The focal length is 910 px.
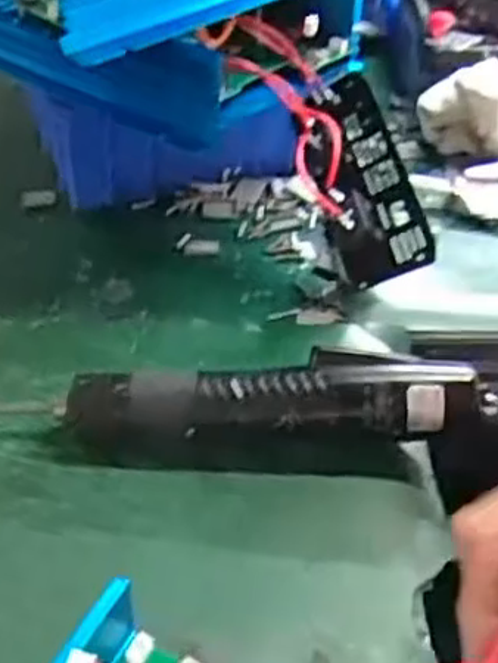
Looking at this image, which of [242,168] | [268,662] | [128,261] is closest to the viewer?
[268,662]

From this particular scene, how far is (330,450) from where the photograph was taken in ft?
1.45

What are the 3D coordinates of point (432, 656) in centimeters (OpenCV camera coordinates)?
(7.4, 13.1, 38.3)

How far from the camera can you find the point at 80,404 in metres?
0.44

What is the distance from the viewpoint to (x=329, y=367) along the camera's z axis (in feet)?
1.44

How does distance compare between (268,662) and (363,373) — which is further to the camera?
(363,373)

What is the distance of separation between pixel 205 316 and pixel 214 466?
11.0 cm

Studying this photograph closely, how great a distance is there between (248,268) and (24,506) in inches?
8.35

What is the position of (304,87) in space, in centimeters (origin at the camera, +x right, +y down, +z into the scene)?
(3.3, -14.8, 54.2)

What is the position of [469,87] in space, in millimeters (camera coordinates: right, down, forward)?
(150, -166, 615)

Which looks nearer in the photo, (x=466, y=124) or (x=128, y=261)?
(x=128, y=261)

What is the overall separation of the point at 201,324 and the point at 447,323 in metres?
0.15

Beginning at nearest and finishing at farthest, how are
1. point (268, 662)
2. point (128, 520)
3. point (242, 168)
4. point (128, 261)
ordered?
point (268, 662) < point (128, 520) < point (128, 261) < point (242, 168)

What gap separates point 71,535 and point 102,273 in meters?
0.19

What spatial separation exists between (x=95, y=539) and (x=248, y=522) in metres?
0.07

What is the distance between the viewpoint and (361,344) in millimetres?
510

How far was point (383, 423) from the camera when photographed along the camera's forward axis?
0.43m

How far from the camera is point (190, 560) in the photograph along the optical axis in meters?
0.41

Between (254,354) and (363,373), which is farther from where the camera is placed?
(254,354)

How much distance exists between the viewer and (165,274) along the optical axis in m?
0.56

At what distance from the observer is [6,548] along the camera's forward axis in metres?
0.41

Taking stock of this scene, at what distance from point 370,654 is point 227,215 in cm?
31.0

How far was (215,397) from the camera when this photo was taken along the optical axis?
0.43m
